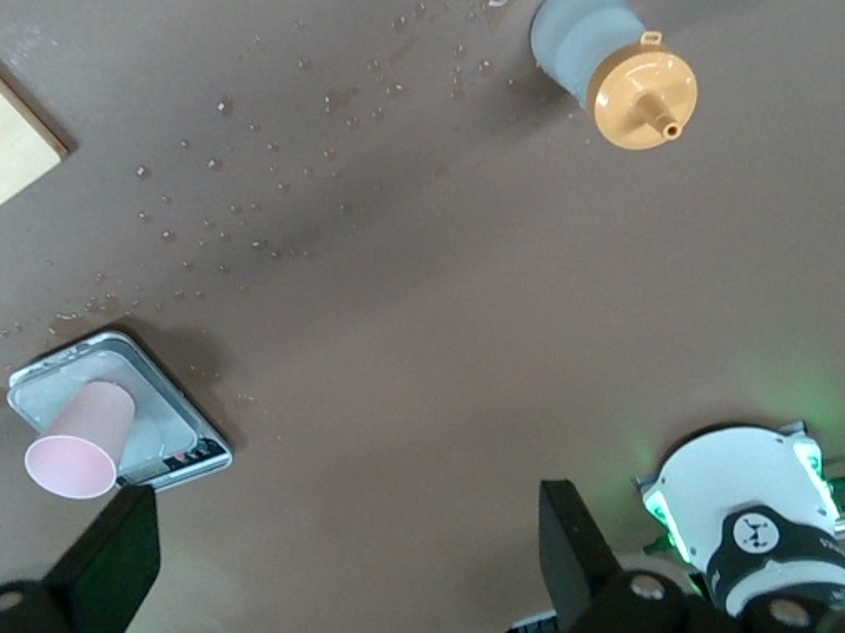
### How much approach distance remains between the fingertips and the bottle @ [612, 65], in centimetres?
about 18.8 centimetres

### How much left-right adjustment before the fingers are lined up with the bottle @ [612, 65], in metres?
right by 0.127 metres

